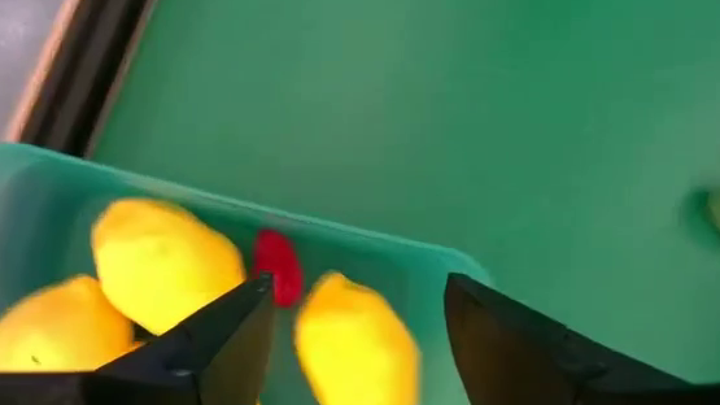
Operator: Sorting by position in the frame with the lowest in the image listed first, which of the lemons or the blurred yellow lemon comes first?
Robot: the blurred yellow lemon
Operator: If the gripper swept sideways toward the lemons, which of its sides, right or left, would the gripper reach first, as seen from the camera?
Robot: right
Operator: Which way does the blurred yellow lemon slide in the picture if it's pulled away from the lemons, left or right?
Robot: right
